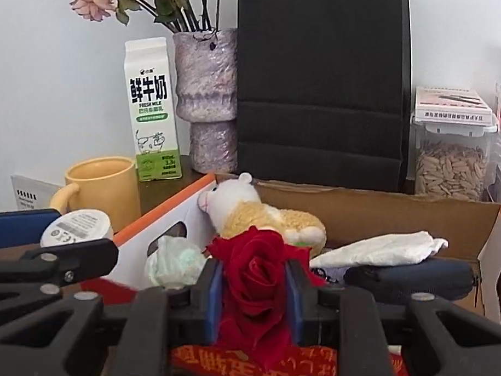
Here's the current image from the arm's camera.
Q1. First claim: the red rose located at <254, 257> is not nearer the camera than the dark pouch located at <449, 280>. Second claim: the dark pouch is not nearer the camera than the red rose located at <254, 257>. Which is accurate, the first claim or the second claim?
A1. the second claim

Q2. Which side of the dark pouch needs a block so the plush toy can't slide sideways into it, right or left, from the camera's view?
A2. left

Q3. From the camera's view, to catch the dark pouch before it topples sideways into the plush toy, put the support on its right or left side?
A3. left

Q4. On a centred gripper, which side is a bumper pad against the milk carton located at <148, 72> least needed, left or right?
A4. right

